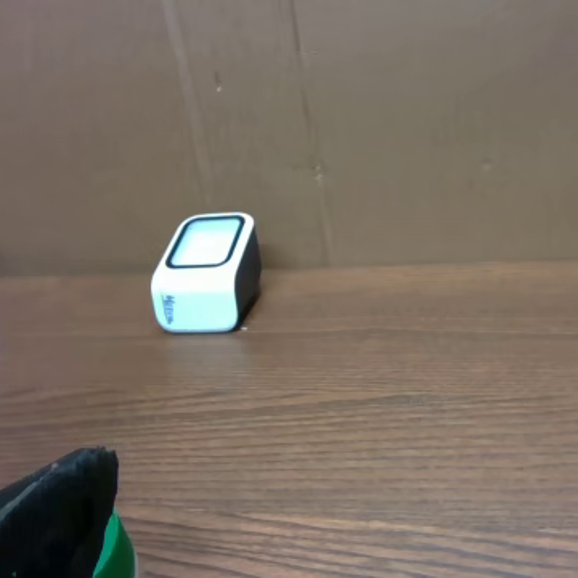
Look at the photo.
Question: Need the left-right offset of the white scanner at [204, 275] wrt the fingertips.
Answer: About 160 millimetres left.

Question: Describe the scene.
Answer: A small white device with a dark-framed window on top and a dark side sits on a brown wood-grain surface. Behind it is a plain brown wall or panel with a few marks. A black and green object pokes in at the bottom left corner.

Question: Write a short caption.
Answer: A white boxy device rests on a wooden surface near a brown backdrop.

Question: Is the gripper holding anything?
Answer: No, nothing can be seen in the gripper's grasp.

